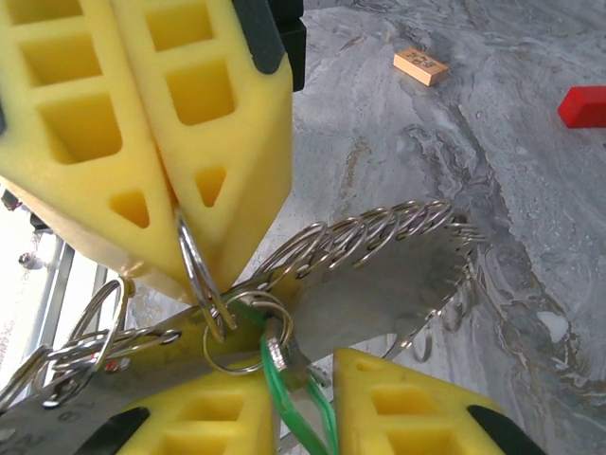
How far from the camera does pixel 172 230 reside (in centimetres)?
5.5

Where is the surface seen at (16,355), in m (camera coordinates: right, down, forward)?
(-0.195, 0.087, 0.248)

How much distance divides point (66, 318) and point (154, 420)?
25.3 centimetres

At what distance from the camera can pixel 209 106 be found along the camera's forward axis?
64 millimetres

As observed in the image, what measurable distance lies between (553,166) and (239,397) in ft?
1.229

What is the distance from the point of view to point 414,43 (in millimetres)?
486

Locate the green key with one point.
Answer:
[285,392]

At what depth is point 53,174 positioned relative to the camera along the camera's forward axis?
53 millimetres

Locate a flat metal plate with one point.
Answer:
(398, 275)

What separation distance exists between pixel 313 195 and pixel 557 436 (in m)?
0.233

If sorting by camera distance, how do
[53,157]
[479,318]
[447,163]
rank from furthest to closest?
[447,163] > [479,318] > [53,157]

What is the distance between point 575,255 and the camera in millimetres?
282

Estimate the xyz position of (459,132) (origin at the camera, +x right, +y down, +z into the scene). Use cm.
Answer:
(15.8, -9.7, 37.4)

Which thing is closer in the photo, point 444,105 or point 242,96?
point 242,96

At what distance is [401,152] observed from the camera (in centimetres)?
35.9

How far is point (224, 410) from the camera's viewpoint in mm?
73

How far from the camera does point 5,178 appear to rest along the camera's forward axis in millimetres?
53

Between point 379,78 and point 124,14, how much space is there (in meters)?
0.420

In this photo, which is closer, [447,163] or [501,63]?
[447,163]
